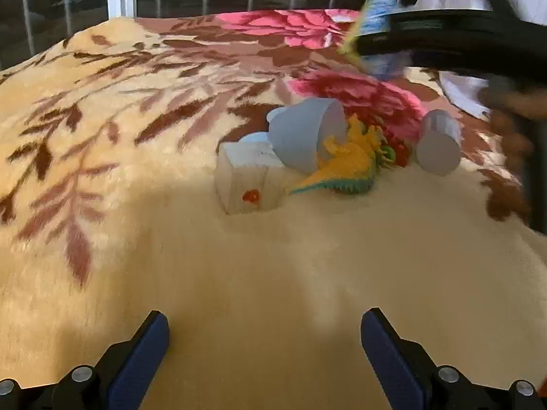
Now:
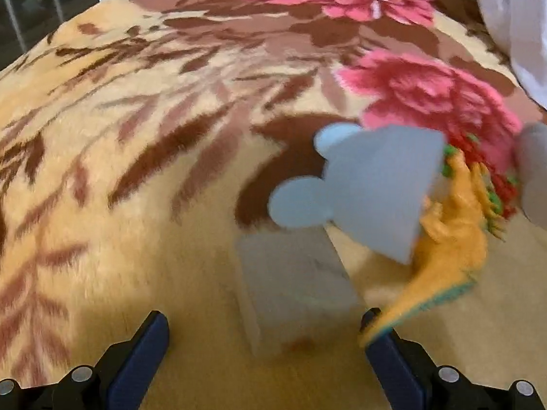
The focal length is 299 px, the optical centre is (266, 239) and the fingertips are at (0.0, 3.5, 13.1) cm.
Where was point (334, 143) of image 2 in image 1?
[277, 115]
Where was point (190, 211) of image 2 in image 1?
[189, 149]
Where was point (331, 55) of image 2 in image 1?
[285, 72]
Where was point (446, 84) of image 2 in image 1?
[370, 90]
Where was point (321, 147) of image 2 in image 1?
[269, 118]
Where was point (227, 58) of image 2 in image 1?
[212, 70]
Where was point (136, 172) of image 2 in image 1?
[153, 127]
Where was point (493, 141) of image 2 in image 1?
[402, 125]
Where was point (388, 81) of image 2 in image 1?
[324, 88]
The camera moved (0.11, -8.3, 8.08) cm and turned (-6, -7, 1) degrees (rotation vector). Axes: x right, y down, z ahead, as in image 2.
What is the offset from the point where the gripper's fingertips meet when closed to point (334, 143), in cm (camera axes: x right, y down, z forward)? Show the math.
Same point in image 1: (277, 115)
Lens distortion: too large to triangulate
Depth by eye ≈ 14.8 cm
Right of the camera ≈ 3.5 cm
Down from the camera ≈ -5.0 cm
Offset = (right, down, depth) − fingertips = (3.5, -5.0, 14.8) − (0.0, 3.5, 13.1) = (3.5, -8.5, 1.7) cm
Would closing now pinch that exact spot? no
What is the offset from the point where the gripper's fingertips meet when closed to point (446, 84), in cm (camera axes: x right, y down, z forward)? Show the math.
Same point in image 1: (370, 90)
Lens distortion: too large to triangulate
Depth by eye ≈ 21.3 cm
Right of the camera ≈ 16.7 cm
Down from the camera ≈ -14.4 cm
Offset = (right, down, depth) − fingertips = (16.7, -14.4, 21.3) − (0.0, 3.5, 13.1) = (16.7, -17.9, 8.2) cm
Would closing now pinch that exact spot? no
